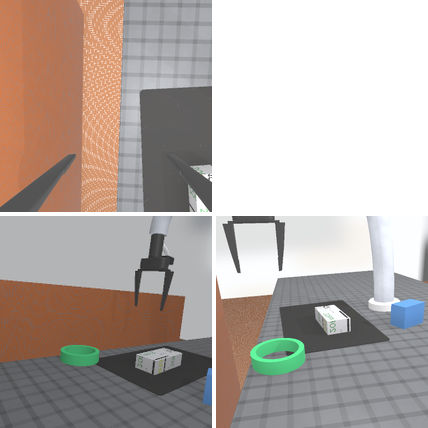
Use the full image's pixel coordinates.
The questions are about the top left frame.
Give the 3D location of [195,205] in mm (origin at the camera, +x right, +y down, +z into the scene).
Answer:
(170, 188, 246)

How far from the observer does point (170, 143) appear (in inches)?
10.66

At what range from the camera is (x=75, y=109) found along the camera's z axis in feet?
3.40

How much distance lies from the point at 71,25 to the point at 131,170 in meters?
0.94

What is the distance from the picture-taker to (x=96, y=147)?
4.000 feet

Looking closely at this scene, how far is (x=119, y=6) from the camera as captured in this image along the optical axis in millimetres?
1115

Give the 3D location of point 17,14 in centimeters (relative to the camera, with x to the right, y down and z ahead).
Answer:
(-27.4, -28.7, 46.5)

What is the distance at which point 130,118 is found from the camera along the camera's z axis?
0.915ft

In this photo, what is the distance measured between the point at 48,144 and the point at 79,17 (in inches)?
36.20

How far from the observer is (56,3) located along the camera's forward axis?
0.71 m

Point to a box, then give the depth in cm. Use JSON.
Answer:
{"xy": [196, 206], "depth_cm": 24.1}

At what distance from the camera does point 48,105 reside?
66.4 centimetres

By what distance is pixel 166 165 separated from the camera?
275 mm

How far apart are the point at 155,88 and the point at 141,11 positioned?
0.485ft

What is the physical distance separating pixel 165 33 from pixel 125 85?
12.4 centimetres
